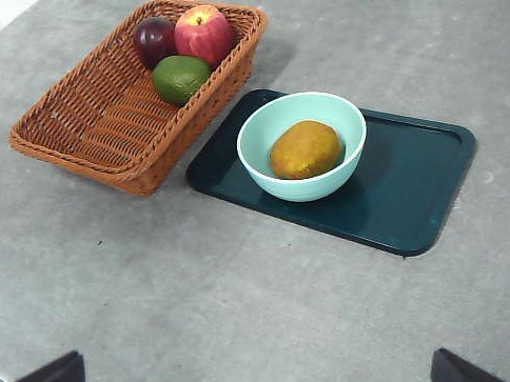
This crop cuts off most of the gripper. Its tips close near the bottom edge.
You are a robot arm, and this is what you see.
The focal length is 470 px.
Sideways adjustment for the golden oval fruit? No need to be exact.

right 4 cm

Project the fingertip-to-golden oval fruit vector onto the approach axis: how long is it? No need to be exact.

34 cm

